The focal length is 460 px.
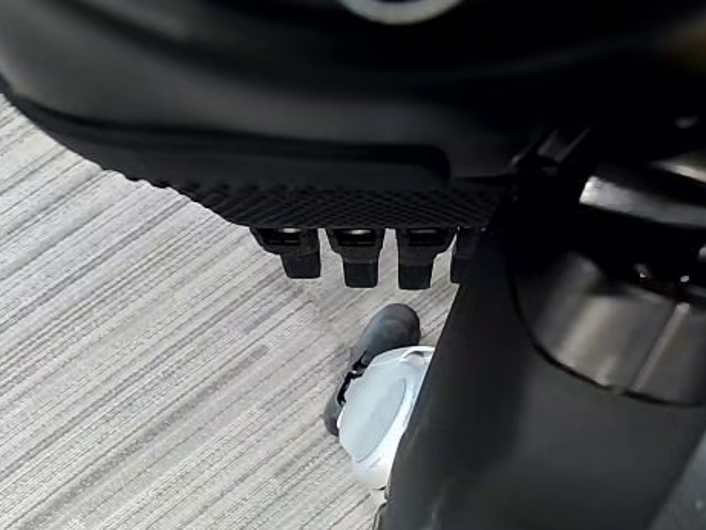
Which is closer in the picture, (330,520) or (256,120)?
(256,120)

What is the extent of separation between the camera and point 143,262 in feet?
1.932

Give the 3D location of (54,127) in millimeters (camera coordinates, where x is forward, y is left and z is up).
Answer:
(77, 45, 20)

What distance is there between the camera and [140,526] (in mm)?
547

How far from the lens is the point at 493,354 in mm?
72

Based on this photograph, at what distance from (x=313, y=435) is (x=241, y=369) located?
4.70 inches

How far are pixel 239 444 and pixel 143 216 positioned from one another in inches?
11.81

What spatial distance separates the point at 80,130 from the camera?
7.5 centimetres

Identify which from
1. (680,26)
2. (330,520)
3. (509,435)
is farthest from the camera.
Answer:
(330,520)

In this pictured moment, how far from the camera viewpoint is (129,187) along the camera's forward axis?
0.601 m

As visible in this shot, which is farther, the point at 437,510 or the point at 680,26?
the point at 437,510

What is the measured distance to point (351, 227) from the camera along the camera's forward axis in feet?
0.406

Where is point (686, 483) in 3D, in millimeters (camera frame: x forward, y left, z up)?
(75, -60, -39)

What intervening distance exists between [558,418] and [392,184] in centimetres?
5.0

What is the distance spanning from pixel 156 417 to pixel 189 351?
0.087m

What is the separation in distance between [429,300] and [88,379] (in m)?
0.424

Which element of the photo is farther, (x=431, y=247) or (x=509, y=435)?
(x=431, y=247)

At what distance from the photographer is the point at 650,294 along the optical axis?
5.8 centimetres

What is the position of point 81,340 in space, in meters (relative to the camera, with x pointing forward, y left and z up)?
(0.581, 0.324, -0.093)

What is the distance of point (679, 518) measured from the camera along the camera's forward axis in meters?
0.075

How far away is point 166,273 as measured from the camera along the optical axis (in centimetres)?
58.7

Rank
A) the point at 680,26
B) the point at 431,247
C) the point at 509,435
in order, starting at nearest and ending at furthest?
the point at 680,26 < the point at 509,435 < the point at 431,247

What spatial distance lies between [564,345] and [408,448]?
0.050 metres
